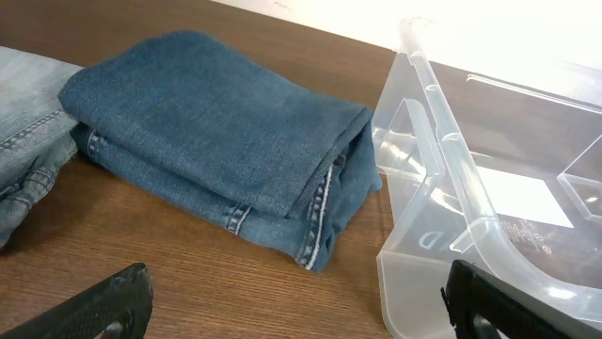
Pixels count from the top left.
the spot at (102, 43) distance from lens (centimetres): 38.4
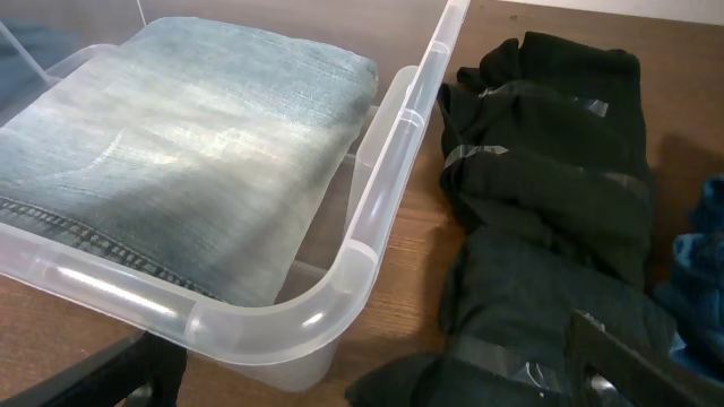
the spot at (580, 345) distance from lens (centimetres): 8.3
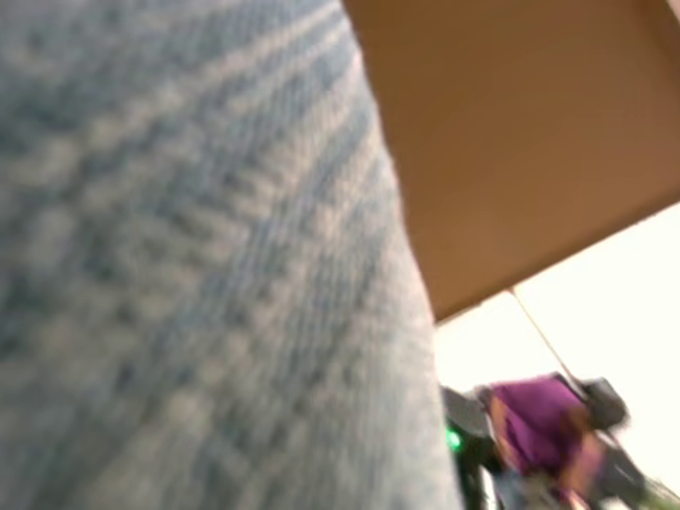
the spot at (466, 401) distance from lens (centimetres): 47.6
